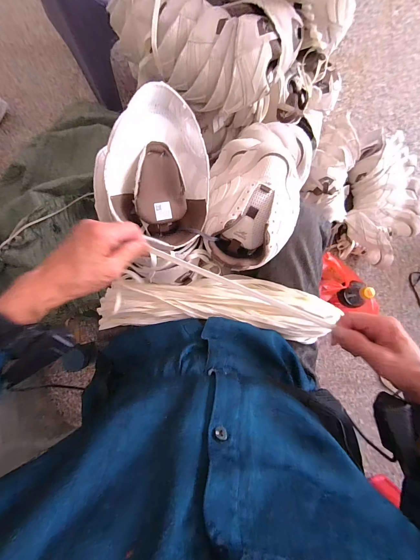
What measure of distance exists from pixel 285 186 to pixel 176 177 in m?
0.177

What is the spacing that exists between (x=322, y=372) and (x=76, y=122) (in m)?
1.070

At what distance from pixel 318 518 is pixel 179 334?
268mm

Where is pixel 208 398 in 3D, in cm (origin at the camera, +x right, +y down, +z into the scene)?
(-0.2, 11.7, 25.4)

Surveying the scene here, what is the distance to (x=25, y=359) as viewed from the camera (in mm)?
267

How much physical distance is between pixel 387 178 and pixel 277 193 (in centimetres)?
60.2

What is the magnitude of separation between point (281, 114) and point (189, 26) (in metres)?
0.236

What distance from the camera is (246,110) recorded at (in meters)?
0.578

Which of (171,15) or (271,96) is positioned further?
(271,96)

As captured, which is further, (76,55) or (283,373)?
(76,55)

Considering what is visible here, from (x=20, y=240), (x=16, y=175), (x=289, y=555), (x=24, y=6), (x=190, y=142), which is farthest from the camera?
(x=24, y=6)

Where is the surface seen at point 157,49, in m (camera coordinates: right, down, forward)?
(-0.093, -0.409, 0.457)

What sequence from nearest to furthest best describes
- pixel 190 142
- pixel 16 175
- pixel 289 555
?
pixel 289 555 < pixel 190 142 < pixel 16 175

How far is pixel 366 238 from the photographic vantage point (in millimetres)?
793

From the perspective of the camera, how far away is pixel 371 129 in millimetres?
933

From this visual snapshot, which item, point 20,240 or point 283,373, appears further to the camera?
point 20,240

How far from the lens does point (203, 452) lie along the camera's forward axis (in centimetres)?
20.7

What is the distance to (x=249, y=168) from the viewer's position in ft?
1.366

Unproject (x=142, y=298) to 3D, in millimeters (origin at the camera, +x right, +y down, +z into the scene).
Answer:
(-119, 32, 452)

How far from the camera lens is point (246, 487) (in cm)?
19.5

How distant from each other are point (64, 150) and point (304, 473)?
87.7 centimetres

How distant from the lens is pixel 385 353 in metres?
0.293

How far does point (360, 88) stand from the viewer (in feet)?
3.110
